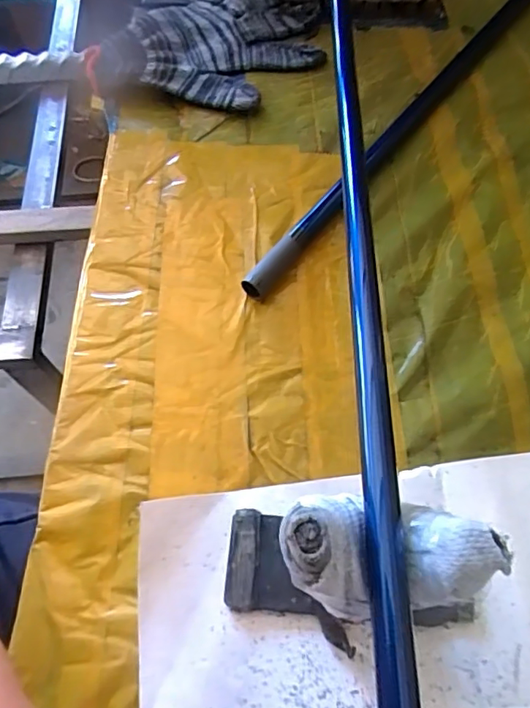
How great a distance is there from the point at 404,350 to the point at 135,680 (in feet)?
0.667

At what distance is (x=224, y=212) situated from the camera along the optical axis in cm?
33.3

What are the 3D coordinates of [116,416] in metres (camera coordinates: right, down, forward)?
(-0.079, 0.033, 0.285)

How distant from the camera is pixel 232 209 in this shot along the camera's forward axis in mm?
335

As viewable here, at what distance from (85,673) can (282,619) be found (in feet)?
0.287

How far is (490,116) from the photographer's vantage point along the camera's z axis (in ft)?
1.217

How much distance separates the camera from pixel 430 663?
0.243m

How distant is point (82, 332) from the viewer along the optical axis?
0.996 feet

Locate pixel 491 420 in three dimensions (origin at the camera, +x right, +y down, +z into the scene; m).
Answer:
(0.117, 0.034, 0.283)

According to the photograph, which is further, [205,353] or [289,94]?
[289,94]

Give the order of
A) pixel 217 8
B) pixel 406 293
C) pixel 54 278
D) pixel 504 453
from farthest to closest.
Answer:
1. pixel 54 278
2. pixel 217 8
3. pixel 406 293
4. pixel 504 453

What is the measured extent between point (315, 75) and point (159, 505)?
0.323 meters

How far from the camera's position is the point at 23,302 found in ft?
1.892

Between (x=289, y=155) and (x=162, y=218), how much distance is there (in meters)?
0.098

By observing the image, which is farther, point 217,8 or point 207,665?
point 217,8

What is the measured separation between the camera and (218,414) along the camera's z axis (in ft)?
0.932

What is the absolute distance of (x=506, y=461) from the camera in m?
0.277

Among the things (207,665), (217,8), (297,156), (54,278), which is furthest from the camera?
(54,278)

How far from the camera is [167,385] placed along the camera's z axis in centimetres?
29.1

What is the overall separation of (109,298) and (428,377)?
7.45 inches

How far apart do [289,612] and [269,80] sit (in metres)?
0.349

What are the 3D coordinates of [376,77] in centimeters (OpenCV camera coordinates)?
(8.4, -20.8, 38.5)

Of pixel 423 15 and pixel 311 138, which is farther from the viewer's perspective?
pixel 423 15
